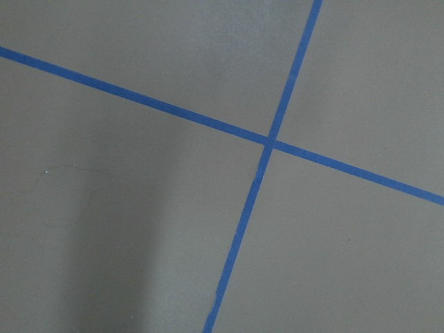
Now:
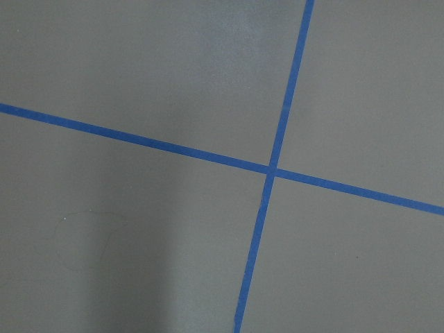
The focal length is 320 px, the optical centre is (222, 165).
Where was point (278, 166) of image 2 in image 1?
[277, 138]
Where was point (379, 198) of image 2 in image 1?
[379, 181]
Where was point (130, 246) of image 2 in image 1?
[114, 207]
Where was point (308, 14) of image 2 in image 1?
out of view
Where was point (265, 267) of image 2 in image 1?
[253, 242]
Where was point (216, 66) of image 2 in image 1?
[222, 25]
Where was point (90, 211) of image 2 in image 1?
[75, 166]
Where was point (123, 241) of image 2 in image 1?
[107, 200]
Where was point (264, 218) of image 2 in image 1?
[258, 191]
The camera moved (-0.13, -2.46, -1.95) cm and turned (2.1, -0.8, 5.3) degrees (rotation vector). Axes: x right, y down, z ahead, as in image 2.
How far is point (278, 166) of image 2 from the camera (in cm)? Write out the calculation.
In image 1: (277, 138)
Lens distortion: small
With the camera's turn undone = (277, 138) rotated by (-2.1, 0.8, -5.3) degrees = (279, 145)
Parallax in y = 145 - 166 = -21 px
Pixels from centre = 145 - 165 = -20 px
Depth = (focal length * move down - pixels from centre * move ahead) / parallax = (320 * (-2.46) - (-20) * (-1.95)) / (-21) = (-787.2 - 39) / (-21) = -826.2 / (-21) = 39.3 cm
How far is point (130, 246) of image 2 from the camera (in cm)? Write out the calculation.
In image 1: (114, 207)
Lens distortion: small
With the camera's turn undone = (114, 207) rotated by (-2.1, 0.8, -5.3) degrees = (123, 228)
Parallax in y = 228 - 246 = -18 px
Pixels from centre = 228 - 165 = 63 px
Depth = (focal length * move down - pixels from centre * move ahead) / parallax = (320 * (-2.46) - 63 * (-1.95)) / (-18) = (-787.2 - (-122.85)) / (-18) = -664.35 / (-18) = 36.9 cm
